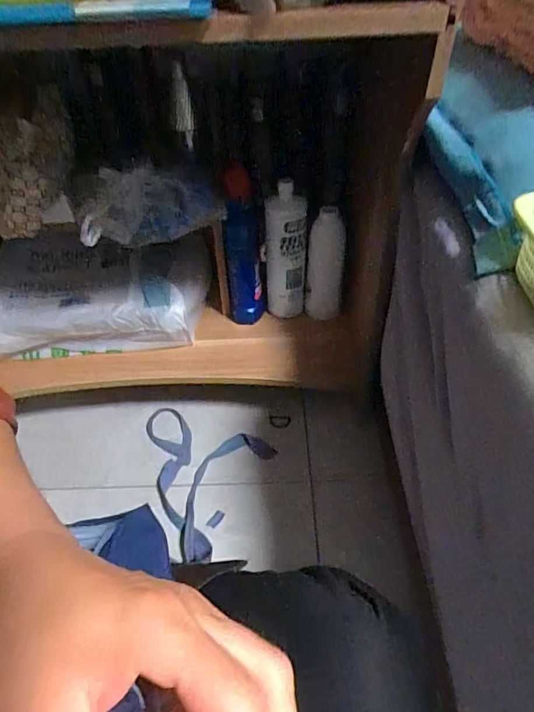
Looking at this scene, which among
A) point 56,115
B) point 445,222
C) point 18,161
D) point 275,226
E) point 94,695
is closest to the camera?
point 94,695

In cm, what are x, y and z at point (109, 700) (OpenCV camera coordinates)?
(-5.1, 11.2, 14.1)

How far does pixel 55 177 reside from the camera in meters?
0.64

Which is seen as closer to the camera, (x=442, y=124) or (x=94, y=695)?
(x=94, y=695)

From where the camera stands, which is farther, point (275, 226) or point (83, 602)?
point (275, 226)

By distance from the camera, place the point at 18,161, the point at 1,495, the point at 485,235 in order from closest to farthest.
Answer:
the point at 1,495 < the point at 485,235 < the point at 18,161

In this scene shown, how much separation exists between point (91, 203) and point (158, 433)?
1.409 feet

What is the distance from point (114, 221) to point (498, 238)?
58.0 centimetres

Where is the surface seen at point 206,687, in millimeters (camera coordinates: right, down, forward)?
(-19, 102, 133)

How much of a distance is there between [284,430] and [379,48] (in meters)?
0.64

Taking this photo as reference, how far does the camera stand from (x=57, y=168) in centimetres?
62.6

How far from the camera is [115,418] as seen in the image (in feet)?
2.87

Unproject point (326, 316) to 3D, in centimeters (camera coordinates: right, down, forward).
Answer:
(11.7, -7.7, 85.3)

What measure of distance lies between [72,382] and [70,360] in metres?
0.05

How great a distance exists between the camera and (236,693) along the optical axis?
0.13 metres

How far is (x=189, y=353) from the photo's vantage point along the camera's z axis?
82.2 centimetres

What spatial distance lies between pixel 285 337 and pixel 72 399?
46.3 centimetres

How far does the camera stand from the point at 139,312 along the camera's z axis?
2.486ft

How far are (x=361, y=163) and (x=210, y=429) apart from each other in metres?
0.56

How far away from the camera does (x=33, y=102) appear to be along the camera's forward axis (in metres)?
0.52

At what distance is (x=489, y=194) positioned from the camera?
1.337 ft

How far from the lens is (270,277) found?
820mm

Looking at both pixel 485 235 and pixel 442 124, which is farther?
pixel 442 124
